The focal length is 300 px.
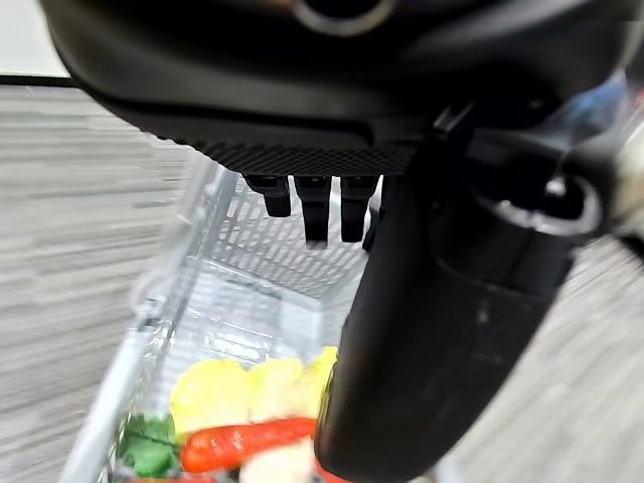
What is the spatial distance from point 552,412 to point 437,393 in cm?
111.0

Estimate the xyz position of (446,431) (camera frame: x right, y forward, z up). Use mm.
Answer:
(30, 84, -49)

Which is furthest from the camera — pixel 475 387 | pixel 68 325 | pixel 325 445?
pixel 68 325

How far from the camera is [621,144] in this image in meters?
0.134

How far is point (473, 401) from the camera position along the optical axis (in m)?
0.075

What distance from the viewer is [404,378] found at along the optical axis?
7.4cm

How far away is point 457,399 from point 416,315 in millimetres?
29

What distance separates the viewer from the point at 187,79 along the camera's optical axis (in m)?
0.049

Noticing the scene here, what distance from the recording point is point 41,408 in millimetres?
538

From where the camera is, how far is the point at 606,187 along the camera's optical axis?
13.8 centimetres

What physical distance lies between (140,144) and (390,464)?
1.321 m

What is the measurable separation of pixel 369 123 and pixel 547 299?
0.144 feet

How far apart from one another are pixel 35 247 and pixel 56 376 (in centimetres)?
34.9

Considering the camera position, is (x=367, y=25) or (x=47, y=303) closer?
(x=367, y=25)

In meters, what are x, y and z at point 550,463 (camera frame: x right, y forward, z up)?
(0.560, 0.793, -0.546)

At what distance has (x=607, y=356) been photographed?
1129 millimetres

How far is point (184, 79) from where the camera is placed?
0.049m

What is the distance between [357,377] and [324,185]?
0.313ft

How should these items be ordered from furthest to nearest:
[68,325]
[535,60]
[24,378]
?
[68,325] > [24,378] > [535,60]

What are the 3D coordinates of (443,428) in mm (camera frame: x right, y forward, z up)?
(29, 83, -47)

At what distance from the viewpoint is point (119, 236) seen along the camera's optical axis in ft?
2.697

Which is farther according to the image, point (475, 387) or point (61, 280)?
point (61, 280)

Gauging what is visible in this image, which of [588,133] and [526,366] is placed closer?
[588,133]
